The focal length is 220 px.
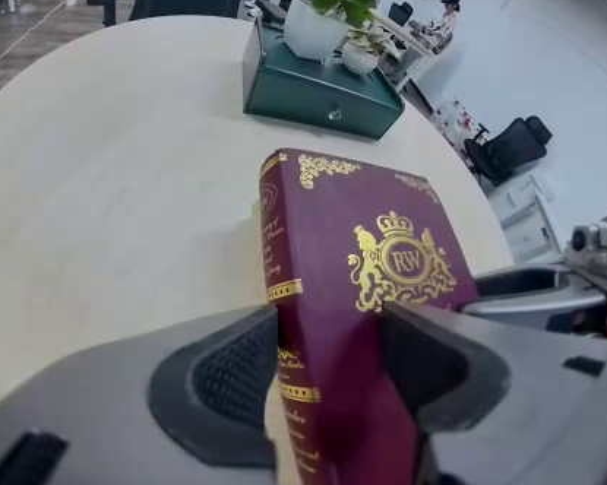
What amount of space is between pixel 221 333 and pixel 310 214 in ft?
0.222

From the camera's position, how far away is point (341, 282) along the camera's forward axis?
10.7 cm

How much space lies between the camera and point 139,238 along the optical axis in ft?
0.549

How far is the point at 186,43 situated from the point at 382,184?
0.414 metres

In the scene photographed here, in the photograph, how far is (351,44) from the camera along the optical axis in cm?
24.3

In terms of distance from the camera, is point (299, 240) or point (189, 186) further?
point (189, 186)

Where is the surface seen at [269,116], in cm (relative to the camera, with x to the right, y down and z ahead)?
(-5.0, -17.1, 26.7)

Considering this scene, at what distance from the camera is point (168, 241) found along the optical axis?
177mm

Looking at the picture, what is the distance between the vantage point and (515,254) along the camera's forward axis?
166.4cm

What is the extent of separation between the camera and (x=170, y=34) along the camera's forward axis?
250 mm

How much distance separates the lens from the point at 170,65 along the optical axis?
0.232 m

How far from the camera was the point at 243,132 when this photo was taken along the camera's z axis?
0.244 metres

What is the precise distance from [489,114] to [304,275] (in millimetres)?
3358

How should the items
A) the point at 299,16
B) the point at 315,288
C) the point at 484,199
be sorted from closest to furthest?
the point at 315,288 < the point at 299,16 < the point at 484,199

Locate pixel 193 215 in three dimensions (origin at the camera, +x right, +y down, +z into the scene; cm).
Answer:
(-10.1, -2.2, 19.2)

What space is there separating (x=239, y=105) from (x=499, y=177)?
255.1cm

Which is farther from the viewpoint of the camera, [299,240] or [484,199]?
[484,199]

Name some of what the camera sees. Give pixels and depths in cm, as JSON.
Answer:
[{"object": "maroon book", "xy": [354, 303], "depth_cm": 10.7}]
